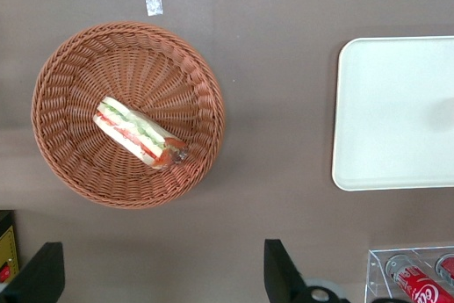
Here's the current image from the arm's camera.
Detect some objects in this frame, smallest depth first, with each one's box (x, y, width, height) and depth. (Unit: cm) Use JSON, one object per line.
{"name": "wrapped sandwich", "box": [93, 97, 94, 72], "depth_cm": 48.1}
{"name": "brown wicker basket", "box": [32, 22, 193, 186], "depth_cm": 54.7}

